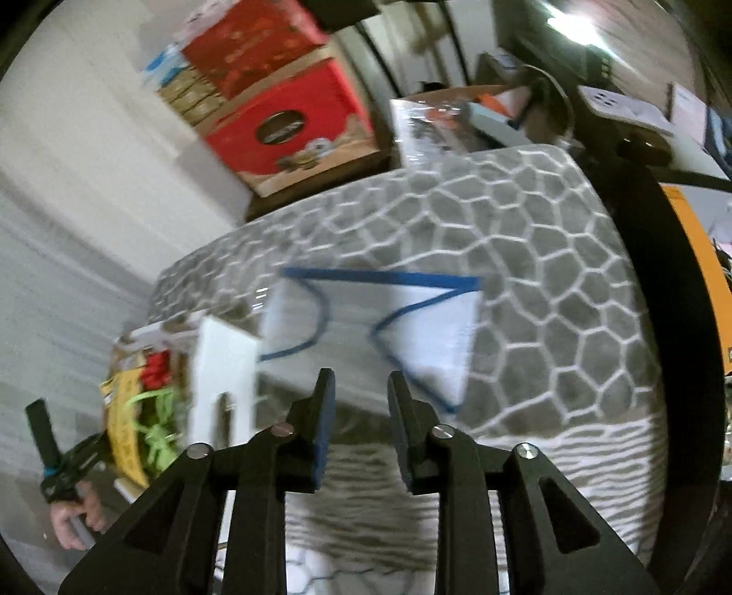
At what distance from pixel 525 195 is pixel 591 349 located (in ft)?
0.42

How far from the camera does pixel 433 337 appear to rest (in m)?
0.17

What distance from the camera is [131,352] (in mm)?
278

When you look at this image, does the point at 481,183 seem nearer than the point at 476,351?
No

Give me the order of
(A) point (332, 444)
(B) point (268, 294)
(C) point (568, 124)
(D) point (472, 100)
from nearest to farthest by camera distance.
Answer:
1. (A) point (332, 444)
2. (B) point (268, 294)
3. (C) point (568, 124)
4. (D) point (472, 100)

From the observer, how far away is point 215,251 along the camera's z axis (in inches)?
12.74

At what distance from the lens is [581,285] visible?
5.56 inches

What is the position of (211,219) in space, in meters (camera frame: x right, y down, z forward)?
(-0.329, -0.187, 0.546)

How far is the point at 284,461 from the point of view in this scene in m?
0.07

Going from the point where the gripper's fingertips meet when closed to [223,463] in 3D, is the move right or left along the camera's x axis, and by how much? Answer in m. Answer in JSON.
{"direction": "left", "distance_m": 0.041}

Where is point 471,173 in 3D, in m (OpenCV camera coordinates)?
(0.097, -0.113, 0.211)

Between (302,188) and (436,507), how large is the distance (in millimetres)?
654

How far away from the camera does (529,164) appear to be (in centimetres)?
19.0

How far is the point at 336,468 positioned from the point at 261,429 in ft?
0.23

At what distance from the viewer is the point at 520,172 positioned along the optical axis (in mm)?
191

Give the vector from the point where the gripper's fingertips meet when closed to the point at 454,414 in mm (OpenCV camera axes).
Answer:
(54, 27, 18)

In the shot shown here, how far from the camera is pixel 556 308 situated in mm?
144

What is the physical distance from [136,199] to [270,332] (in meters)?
0.43

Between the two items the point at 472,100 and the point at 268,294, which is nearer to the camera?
the point at 268,294

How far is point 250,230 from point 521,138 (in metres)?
0.48

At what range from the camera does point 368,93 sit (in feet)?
2.37

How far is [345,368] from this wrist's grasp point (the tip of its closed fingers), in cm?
6.1

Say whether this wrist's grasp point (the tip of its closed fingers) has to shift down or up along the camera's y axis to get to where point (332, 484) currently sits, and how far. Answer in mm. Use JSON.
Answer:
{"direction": "down", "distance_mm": 81}

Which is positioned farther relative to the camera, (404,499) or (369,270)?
(369,270)

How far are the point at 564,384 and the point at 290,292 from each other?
21.7 centimetres

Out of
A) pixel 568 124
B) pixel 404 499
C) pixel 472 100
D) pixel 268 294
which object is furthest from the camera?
pixel 472 100

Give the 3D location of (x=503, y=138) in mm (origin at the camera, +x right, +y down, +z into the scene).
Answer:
(257, -296, 391)
